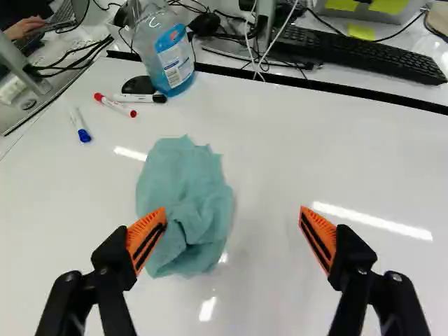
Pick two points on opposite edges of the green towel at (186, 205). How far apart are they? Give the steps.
Actual size ≈ 14.1 cm
Edge pixels: (137, 213), (232, 199)
Size in pixels = √((232 - 137)² + (213 - 199)²) = 96 px
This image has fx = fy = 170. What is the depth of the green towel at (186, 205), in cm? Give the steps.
Depth = focal length · actual size / size in pixels = 170 · 14.1 / 96 = 25.0 cm
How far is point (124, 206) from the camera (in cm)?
26.8
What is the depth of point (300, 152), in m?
0.320
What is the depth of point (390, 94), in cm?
38.3
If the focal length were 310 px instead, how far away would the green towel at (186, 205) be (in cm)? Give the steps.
Depth = focal length · actual size / size in pixels = 310 · 14.1 / 96 = 45.5 cm
